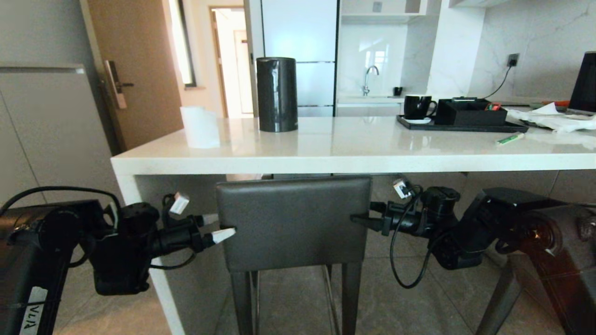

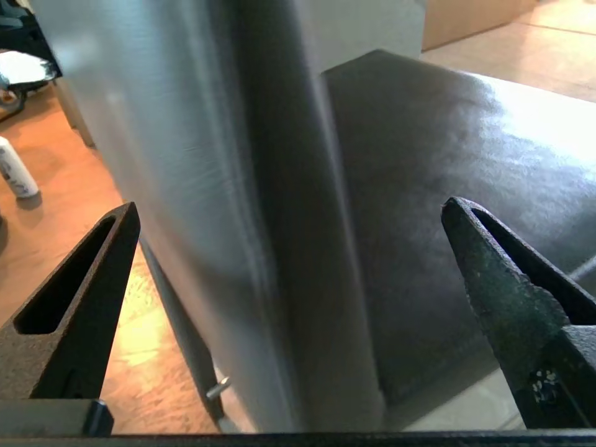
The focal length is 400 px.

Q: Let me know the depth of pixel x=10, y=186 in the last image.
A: about 1.41 m
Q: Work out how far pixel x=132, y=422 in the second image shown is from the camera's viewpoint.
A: about 0.73 m
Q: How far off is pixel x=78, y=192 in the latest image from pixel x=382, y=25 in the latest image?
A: about 1.17 m
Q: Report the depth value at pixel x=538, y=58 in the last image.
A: about 2.00 m
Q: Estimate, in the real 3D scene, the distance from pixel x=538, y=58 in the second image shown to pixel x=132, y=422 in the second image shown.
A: about 2.25 m
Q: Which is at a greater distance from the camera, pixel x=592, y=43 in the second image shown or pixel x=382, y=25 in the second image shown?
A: pixel x=592, y=43 in the second image shown
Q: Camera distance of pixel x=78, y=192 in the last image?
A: about 1.38 m
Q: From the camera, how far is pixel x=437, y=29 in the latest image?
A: about 2.17 m
